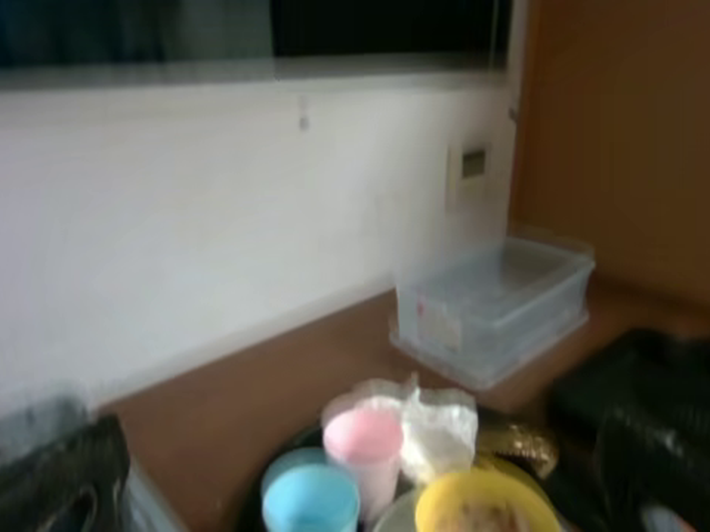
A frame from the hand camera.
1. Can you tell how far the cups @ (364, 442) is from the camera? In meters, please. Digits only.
0.473
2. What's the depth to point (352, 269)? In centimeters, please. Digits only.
84.7
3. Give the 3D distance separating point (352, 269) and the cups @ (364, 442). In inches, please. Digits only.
16.1
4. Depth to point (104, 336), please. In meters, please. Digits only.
0.609
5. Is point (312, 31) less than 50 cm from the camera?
no
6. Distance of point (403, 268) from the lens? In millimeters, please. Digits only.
928
